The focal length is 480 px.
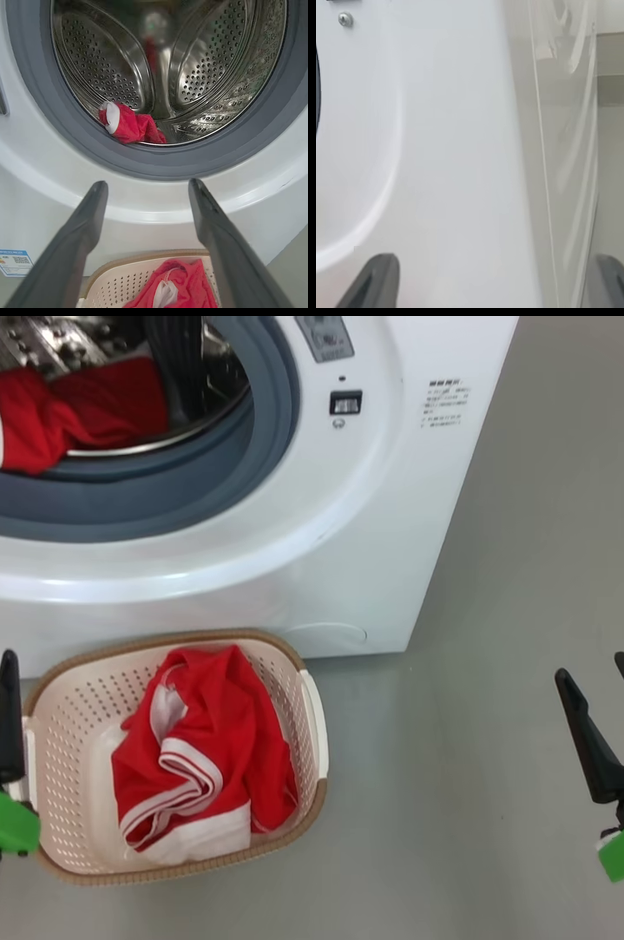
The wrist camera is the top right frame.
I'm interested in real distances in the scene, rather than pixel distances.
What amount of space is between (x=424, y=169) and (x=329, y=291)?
0.186 metres

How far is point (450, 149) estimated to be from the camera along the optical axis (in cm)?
27.6

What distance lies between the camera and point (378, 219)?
332 mm

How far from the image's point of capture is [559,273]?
387 millimetres

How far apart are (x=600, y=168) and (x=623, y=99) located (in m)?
0.183

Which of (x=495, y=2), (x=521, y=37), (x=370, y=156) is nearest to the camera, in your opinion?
(x=495, y=2)

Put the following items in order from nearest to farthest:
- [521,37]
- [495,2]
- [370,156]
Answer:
1. [495,2]
2. [521,37]
3. [370,156]

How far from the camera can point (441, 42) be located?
0.241m

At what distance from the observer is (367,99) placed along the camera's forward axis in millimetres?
297

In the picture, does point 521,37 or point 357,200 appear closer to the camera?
point 521,37

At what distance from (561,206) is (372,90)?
184 mm

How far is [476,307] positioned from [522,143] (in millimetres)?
154

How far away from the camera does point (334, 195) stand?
0.357m

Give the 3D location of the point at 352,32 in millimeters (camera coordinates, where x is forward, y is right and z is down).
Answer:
(274, -66, -68)

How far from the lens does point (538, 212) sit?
0.306 meters

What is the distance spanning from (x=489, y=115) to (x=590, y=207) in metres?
0.372

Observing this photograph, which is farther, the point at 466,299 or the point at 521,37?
the point at 466,299

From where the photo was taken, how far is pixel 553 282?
36.4 cm

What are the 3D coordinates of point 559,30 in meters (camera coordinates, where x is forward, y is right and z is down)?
(0.348, 0.066, -0.089)

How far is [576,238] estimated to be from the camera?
472 mm

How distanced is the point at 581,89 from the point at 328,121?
0.257 metres

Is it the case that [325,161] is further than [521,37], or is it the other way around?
[325,161]

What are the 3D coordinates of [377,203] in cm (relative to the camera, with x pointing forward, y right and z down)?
(32.7, -6.3, 3.5)
